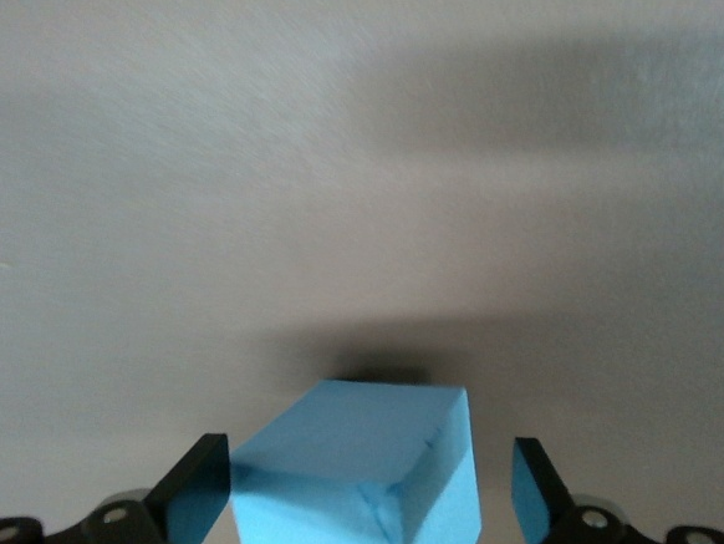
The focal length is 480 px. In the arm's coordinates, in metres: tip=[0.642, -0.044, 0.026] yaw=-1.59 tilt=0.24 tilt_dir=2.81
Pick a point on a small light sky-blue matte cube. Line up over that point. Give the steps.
Small light sky-blue matte cube: pixel (361, 483)
Going straight down, the gripper lands at: (371, 465)
Offset right in the picture ≈ 0.003 m
Offset up in the picture ≈ 0.022 m, after correcting for the viewing angle (in raw pixels, the point is below the landing spot)
Picture right, in the arm's axes = (cos(yaw), sin(yaw)) = (cos(-1.59), sin(-1.59)) = (-0.019, -1.000)
Picture up, in the arm's axes = (-sin(yaw), cos(yaw)) = (1.000, -0.019)
Move = offset right * picture right + offset up * picture up = 0.003 * (-0.019, -1.000) + 0.022 * (1.000, -0.019) = (0.022, -0.003) m
Goal = tip + move = (0.642, -0.044) + (0.022, -0.003) = (0.664, -0.047) m
Distance to move = sqrt(0.022^2 + (-0.003)^2) = 0.022 m
Lined up to begin with (within 0.02 m)? 0.022 >= 0.02, so no
